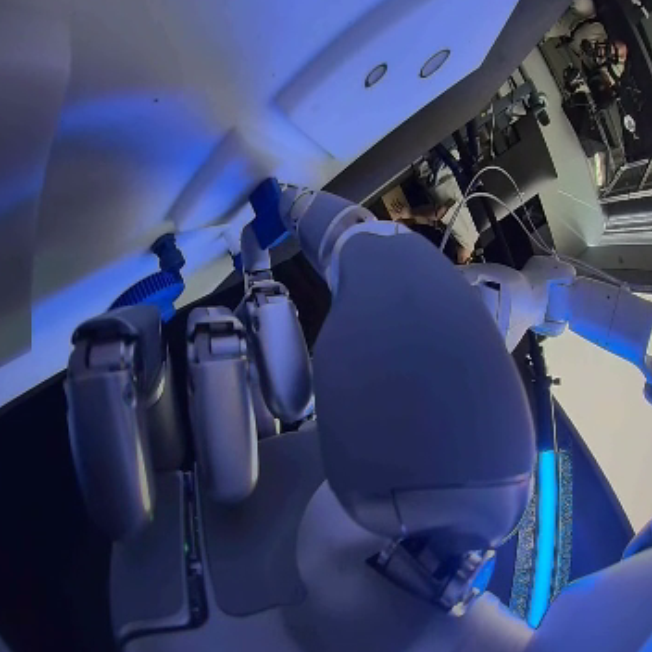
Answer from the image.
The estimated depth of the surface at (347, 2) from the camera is 5 centimetres.
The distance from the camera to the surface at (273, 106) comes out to 8 centimetres.
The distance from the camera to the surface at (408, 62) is 9 centimetres.
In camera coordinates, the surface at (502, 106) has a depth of 89 centimetres.
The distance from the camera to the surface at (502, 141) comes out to 98 centimetres.
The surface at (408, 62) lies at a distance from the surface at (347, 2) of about 5 centimetres.
